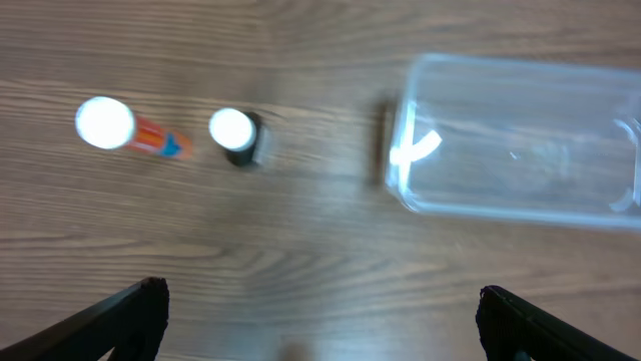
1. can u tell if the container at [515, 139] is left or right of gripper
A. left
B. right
B
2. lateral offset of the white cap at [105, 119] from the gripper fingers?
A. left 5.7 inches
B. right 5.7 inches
A
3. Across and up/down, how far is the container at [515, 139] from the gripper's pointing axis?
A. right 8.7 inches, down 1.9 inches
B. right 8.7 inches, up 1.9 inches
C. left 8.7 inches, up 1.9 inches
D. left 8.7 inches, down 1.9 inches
A
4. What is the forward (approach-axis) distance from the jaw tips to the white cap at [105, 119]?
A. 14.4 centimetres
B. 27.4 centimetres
A
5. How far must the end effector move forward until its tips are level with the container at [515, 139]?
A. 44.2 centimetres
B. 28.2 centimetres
B
